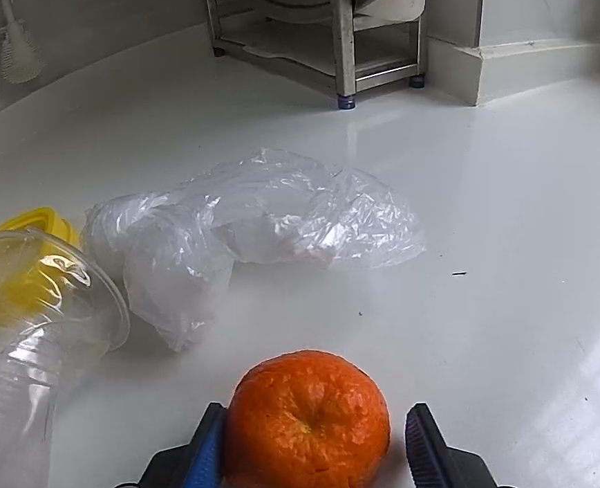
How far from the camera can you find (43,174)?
0.922ft

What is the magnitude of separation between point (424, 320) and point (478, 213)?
7.3cm

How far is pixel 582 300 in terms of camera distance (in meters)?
0.149

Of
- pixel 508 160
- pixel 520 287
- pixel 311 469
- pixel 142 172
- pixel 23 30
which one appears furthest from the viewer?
pixel 23 30

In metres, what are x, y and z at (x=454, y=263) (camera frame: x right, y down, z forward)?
(0.064, 0.007, 0.170)

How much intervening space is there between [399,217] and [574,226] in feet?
0.386

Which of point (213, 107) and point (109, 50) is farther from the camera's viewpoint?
point (109, 50)

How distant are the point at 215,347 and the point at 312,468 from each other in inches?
2.80

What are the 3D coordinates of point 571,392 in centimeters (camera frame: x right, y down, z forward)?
(9.5, 4.8, 12.0)

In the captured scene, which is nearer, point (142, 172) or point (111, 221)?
point (111, 221)

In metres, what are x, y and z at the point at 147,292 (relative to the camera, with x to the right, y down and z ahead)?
(-0.050, 0.014, 0.131)

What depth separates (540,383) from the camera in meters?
0.124

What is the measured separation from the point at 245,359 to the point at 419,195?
0.390ft

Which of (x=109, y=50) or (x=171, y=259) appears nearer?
(x=171, y=259)

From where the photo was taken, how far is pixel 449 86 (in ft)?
0.962

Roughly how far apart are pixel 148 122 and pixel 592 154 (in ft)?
1.058

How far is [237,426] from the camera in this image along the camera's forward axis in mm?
98

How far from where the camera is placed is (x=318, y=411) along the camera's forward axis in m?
0.096

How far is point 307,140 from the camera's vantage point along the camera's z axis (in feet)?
0.837

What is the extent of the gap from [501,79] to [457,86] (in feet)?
0.119

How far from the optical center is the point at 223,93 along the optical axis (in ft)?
1.092

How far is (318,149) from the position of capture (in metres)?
0.246

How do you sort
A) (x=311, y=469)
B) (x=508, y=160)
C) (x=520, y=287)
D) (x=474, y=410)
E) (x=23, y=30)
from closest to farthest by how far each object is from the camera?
(x=311, y=469)
(x=474, y=410)
(x=520, y=287)
(x=508, y=160)
(x=23, y=30)
